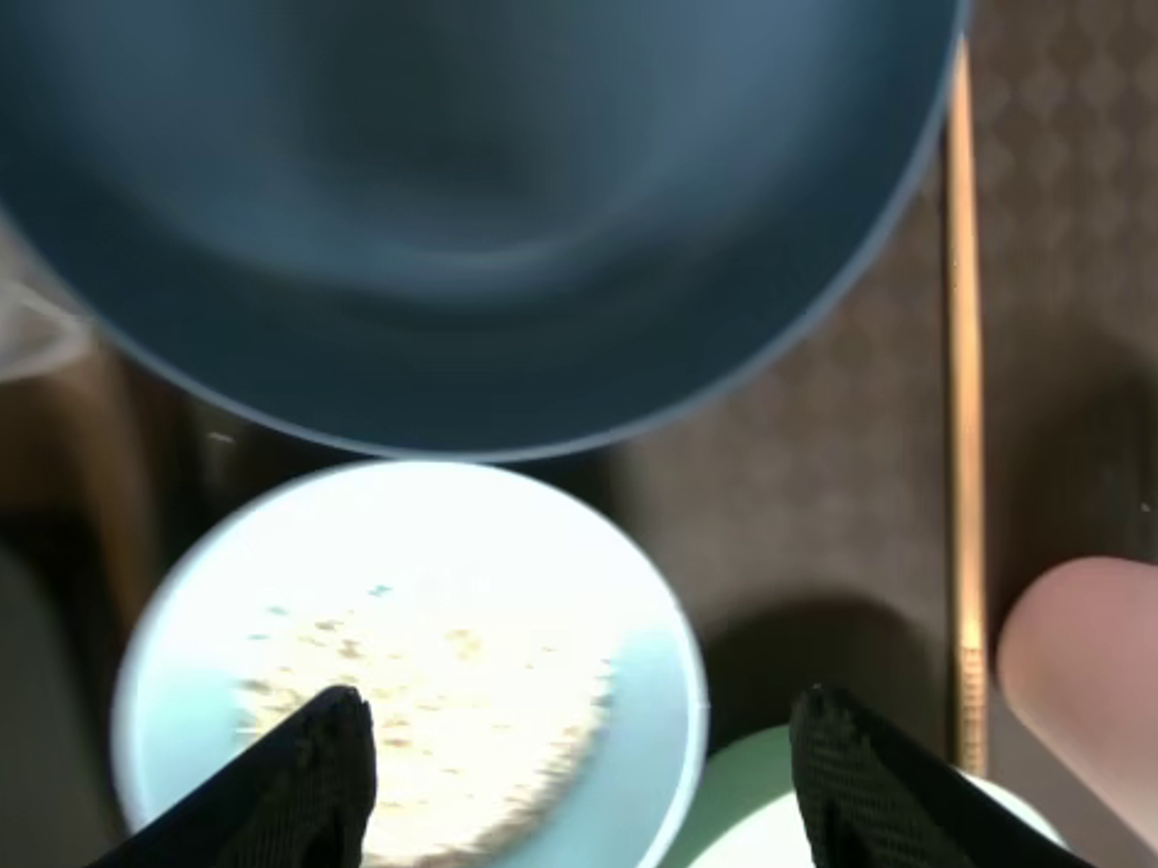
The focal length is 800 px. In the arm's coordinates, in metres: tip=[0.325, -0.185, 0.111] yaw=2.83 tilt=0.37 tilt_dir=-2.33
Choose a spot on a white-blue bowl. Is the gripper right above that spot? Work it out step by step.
White-blue bowl: at (431, 529)
Spot straight below the gripper: (503, 531)
Gap right in the picture ≈ -0.017 m
Gap up in the picture ≈ -0.001 m
Picture right, in the arm's axes = (cos(yaw), sin(yaw)) = (cos(2.83), sin(2.83)) = (-0.952, 0.307)
Picture up, in the arm's axes = (-sin(yaw), cos(yaw)) = (-0.307, -0.952)
Move = gap right × picture right + gap up × picture up = -0.017 × (-0.952, 0.307) + (-0.001) × (-0.307, -0.952) = (0.016, -0.004) m
Target = tip + move = (0.325, -0.185) + (0.016, -0.004) = (0.341, -0.189) m
Distance to move = √(0.016² + (-0.004)²) = 0.016 m
Lined up (within 0.02 m)? 0.016 < 0.02, so yes
